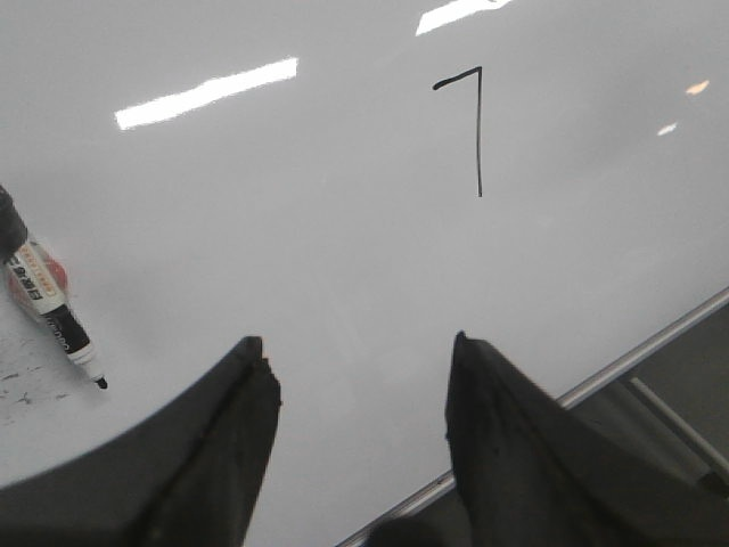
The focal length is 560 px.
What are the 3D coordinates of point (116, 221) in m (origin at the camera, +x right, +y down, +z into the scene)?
(-0.152, -0.016, 0.343)

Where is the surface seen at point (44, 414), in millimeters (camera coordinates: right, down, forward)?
(-197, 102, 345)

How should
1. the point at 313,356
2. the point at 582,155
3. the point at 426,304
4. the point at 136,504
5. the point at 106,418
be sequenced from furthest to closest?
the point at 582,155
the point at 426,304
the point at 313,356
the point at 106,418
the point at 136,504

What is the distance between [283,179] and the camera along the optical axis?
0.383 meters

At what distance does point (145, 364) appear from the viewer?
36.6 centimetres

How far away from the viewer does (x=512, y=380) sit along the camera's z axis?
0.098 m

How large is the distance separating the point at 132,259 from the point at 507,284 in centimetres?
29.8

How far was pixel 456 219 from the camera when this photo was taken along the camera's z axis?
0.449 meters

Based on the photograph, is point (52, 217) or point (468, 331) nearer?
point (52, 217)

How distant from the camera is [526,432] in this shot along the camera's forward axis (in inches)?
3.28

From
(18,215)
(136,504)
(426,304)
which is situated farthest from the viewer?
(426,304)

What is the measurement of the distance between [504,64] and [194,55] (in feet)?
0.779

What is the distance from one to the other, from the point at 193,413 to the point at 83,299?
296 mm

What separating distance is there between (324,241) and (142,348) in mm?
140

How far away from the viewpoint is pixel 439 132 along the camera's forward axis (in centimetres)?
42.9

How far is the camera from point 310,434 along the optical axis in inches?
16.69

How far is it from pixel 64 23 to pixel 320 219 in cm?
19.2

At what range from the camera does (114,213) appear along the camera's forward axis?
342 millimetres

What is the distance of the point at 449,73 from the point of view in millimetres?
424

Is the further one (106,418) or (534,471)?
(106,418)

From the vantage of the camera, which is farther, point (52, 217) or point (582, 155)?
point (582, 155)

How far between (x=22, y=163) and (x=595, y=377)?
1.635ft

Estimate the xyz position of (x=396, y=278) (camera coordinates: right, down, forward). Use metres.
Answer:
(0.025, 0.024, 0.435)
